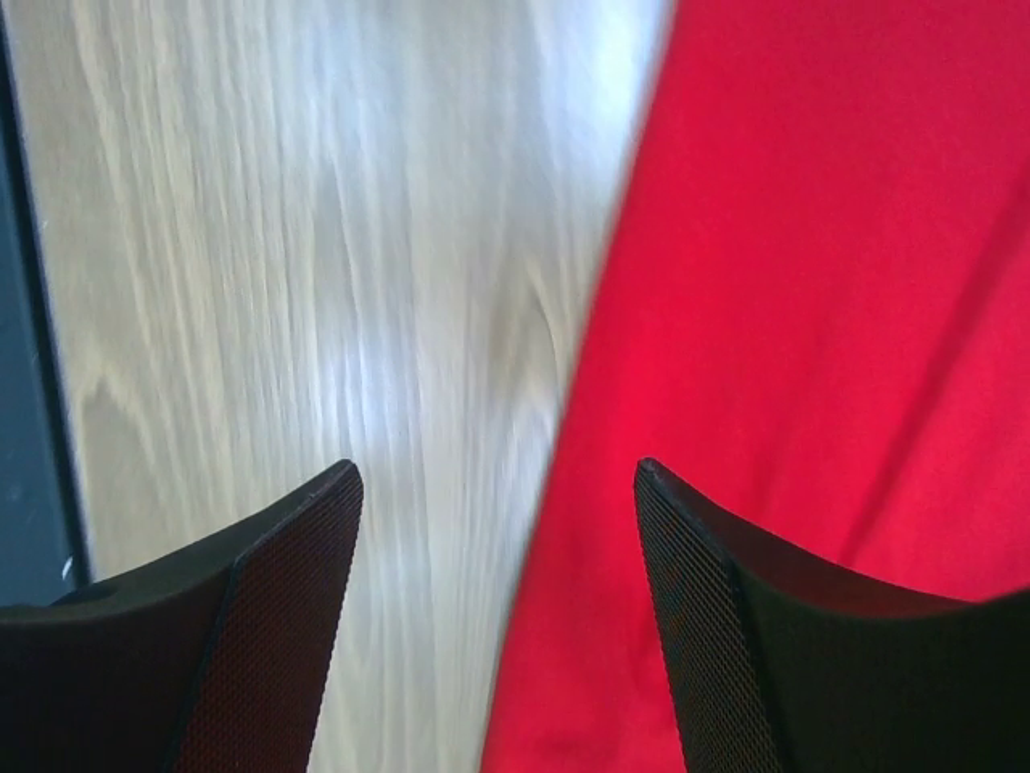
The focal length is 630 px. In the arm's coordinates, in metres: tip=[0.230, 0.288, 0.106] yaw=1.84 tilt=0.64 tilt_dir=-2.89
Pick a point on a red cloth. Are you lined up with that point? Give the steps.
Red cloth: at (810, 329)
Spot straight below the gripper: (500, 383)
Gap right in the picture ≈ 0.116 m
Gap up in the picture ≈ 0.020 m
Picture right, in the arm's axes = (cos(yaw), sin(yaw)) = (cos(1.84), sin(1.84)) = (-0.266, 0.964)
Picture up, in the arm's axes = (-sin(yaw), cos(yaw)) = (-0.964, -0.266)
Move = gap right × picture right + gap up × picture up = 0.116 × (-0.266, 0.964) + 0.020 × (-0.964, -0.266) = (-0.050, 0.107) m
Goal = tip + move = (0.230, 0.288) + (-0.050, 0.107) = (0.180, 0.395) m
Length of the move = √((-0.050)² + 0.107²) = 0.118 m
Lined up (within 0.02 m)? 0.118 ≥ 0.02, so no
